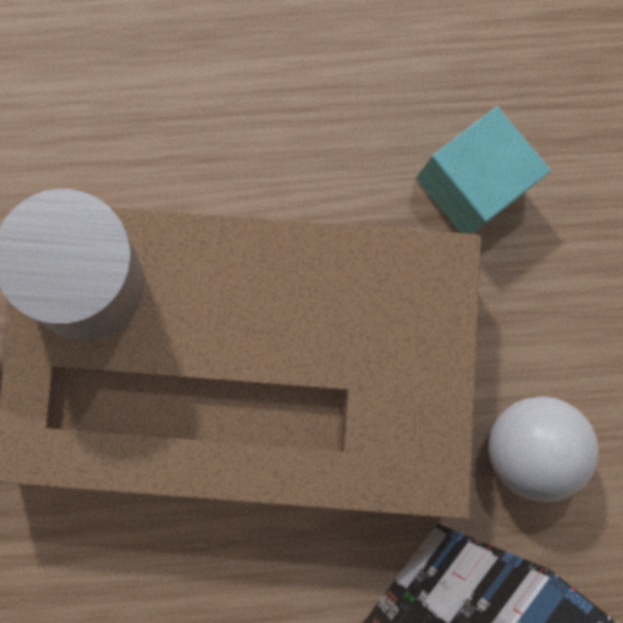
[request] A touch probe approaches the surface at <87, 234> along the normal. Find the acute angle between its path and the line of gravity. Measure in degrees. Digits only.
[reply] 0
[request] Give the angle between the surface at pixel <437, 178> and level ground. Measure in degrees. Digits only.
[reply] 90
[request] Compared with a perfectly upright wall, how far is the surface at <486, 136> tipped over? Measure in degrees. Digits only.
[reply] 90
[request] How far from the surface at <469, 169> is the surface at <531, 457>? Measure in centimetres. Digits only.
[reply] 12.2
